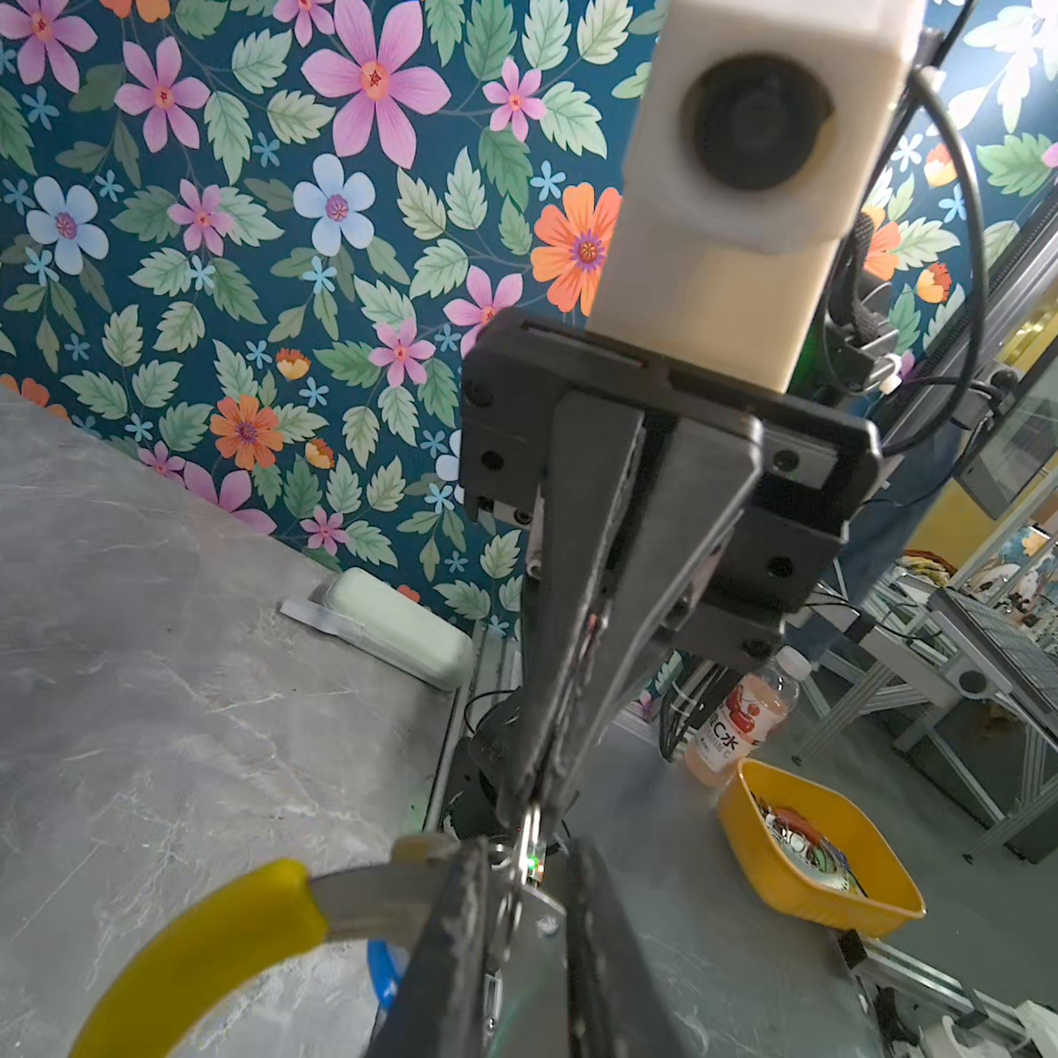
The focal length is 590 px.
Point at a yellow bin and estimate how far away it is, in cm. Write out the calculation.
Position in the image: (892, 905)
Edge pixels: (720, 816), (921, 896)
Span in the image = √((921 - 720)² + (896 - 816)²) = 216 px
True span ≈ 26.0 cm
Distance = focal length × true span / span in the image = 590 × 26.0 / 216 = 71.0 cm
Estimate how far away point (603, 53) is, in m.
0.557
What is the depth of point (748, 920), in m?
0.620
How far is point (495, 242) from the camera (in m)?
0.629
